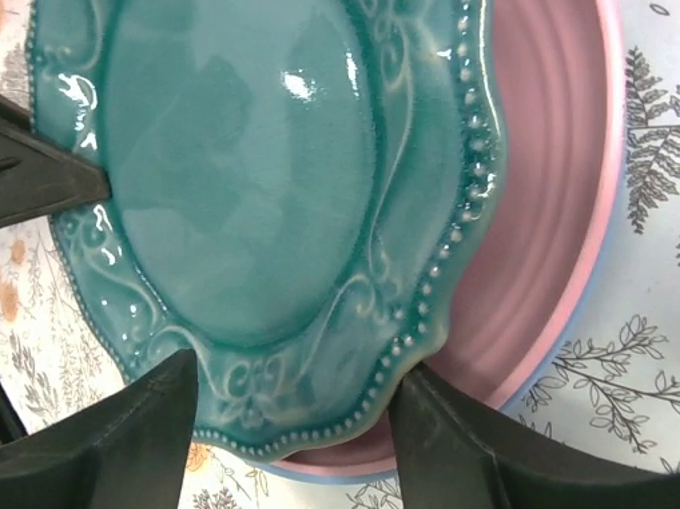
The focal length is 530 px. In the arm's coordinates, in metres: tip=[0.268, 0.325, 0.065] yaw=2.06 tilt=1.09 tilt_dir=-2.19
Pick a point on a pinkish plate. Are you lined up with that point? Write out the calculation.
Pinkish plate: pixel (549, 223)
Where the gripper would land if lowered vertically: (298, 361)
Offset right in the picture ~ 0.062 m
Offset up in the picture ~ 0.036 m
Picture right, in the arm's axes = (cos(yaw), sin(yaw)) = (cos(2.06), sin(2.06)) = (-0.470, 0.883)
Picture up, in the arm's axes = (-sin(yaw), cos(yaw)) = (-0.883, -0.470)
Move = offset right * picture right + offset up * picture up = 0.062 * (-0.470, 0.883) + 0.036 * (-0.883, -0.470) = (-0.061, 0.038) m
Target = tip + move = (0.268, 0.325) + (-0.061, 0.038) = (0.207, 0.363) m
Distance to move = sqrt((-0.061)**2 + 0.038**2) = 0.072 m
Lined up (within 0.02 m)? 0.072 >= 0.02, so no
